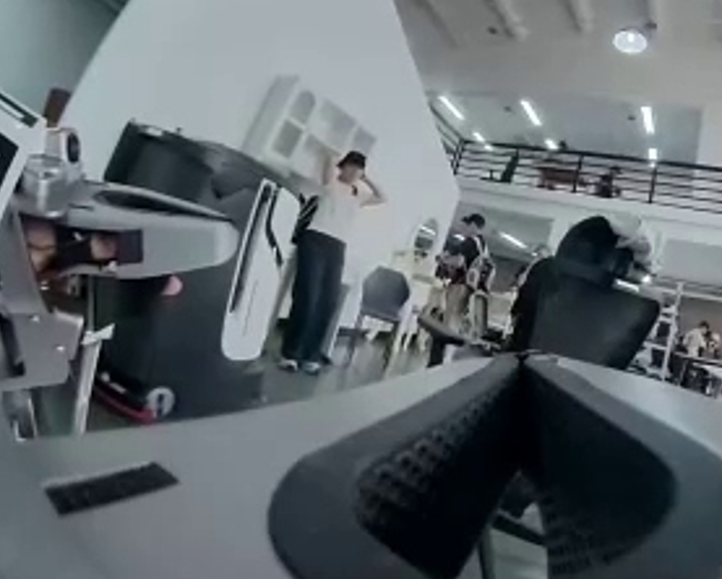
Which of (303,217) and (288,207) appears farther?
(303,217)

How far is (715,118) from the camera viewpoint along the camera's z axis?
155.33 inches

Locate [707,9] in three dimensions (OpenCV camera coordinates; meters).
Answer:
(4.989, -4.082, 3.258)

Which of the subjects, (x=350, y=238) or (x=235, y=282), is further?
(x=350, y=238)

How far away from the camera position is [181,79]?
7.392ft

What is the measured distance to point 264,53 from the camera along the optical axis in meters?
2.612

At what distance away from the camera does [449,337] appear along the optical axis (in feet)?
3.988

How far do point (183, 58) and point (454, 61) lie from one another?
6603 millimetres

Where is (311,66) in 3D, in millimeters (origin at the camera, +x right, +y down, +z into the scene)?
(-500, -1700, 2932)

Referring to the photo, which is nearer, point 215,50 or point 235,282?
point 235,282

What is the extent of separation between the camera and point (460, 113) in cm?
748.8

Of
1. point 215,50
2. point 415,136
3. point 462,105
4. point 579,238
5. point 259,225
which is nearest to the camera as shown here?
point 579,238

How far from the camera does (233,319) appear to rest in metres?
1.817

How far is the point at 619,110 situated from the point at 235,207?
666.8cm

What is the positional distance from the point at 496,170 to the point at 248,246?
20.885ft

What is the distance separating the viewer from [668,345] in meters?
4.719

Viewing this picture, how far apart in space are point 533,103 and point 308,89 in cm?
525.5

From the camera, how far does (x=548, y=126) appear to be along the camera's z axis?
21.626 feet

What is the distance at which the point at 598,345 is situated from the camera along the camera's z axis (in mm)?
1032

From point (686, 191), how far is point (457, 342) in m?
5.681

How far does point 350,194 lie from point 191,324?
1.664 metres

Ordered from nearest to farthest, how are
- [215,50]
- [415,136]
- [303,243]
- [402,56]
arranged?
[215,50] → [303,243] → [402,56] → [415,136]

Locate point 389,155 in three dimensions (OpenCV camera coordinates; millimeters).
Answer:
(240, -1340, 3937)
